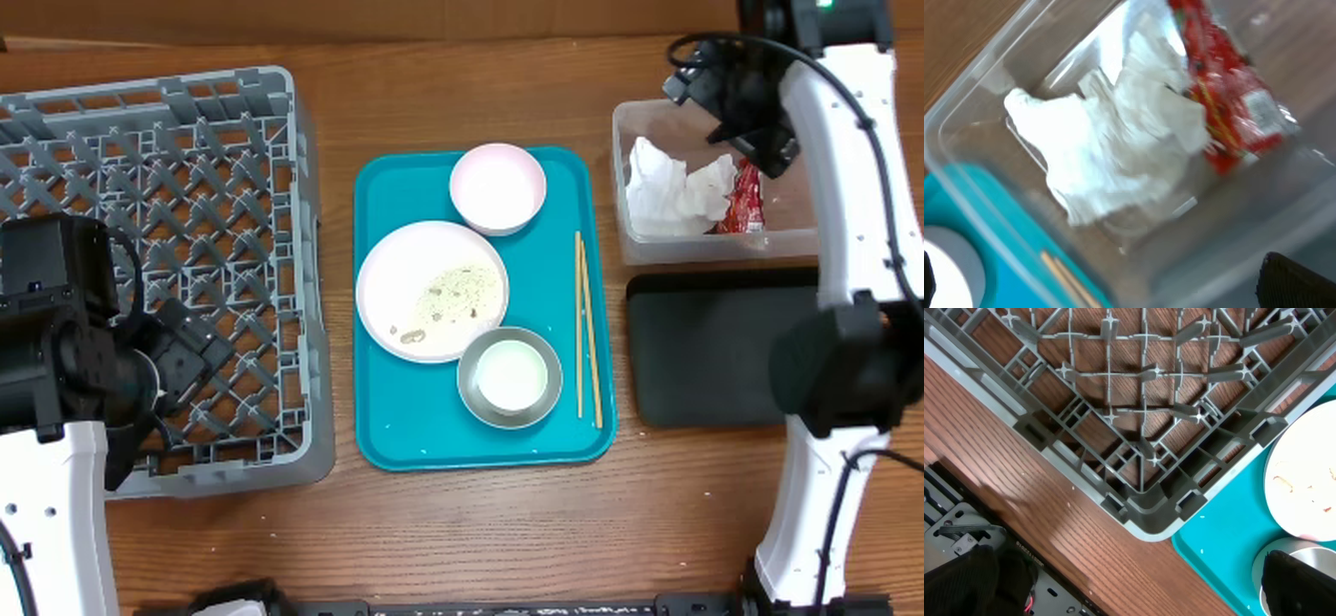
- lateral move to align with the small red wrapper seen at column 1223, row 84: right by 89 mm
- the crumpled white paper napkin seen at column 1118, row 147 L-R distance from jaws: right by 17 mm
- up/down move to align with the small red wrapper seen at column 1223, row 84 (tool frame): up by 11 mm
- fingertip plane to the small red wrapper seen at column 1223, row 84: 162 mm
